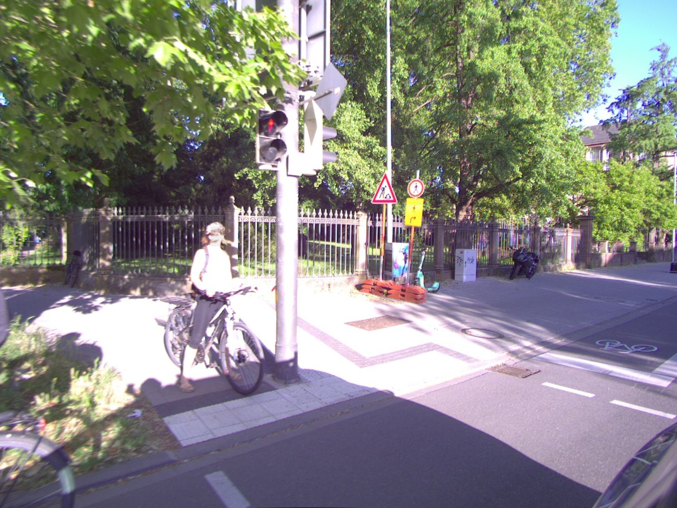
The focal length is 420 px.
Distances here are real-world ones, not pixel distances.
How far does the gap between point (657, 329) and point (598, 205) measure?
18.1 m

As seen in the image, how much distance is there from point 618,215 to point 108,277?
80.7 feet

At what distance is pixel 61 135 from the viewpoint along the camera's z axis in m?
4.69

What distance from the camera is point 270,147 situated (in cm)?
435

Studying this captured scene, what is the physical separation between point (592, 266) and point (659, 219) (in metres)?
20.5

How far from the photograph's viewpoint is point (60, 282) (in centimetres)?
1307

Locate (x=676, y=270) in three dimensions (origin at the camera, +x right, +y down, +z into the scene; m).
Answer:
(16.75, 0.80, 22.22)

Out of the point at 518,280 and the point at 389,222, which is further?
the point at 518,280

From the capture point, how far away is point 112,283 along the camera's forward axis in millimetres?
10406

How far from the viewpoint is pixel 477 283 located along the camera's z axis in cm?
1360

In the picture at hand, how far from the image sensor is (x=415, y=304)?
9.56 metres

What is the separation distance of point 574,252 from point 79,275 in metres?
23.5

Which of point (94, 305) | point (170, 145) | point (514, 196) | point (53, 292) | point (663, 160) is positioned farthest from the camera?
point (663, 160)

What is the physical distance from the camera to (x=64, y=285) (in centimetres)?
1204

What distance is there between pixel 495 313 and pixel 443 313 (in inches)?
47.2

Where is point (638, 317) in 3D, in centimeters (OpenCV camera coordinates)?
(643, 131, 956)

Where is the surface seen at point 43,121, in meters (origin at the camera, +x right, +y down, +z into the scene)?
(-2.99, -1.29, 4.04)

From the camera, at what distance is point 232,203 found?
28.7m

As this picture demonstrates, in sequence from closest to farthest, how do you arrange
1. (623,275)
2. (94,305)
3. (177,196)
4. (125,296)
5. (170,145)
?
1. (170,145)
2. (94,305)
3. (125,296)
4. (623,275)
5. (177,196)

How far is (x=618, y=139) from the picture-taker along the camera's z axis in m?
47.9

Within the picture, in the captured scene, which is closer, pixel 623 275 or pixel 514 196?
pixel 623 275

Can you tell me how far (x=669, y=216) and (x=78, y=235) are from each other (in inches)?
1593

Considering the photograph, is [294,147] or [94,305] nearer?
[294,147]
